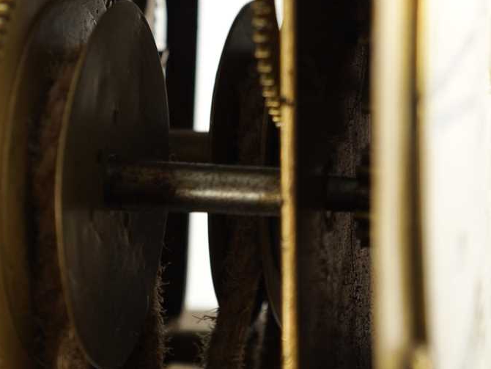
Query: What's the distance to the toothed brass gear located at <4, 152> from the camera position (centimetres)? A rough figure will do. Answer in JSON.
Result: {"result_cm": 29}
Query: longest dimension the dark metal disc located at <83, 157>
Use centimetres. A rough figure will do. Answer in JSON.
Result: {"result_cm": 5}
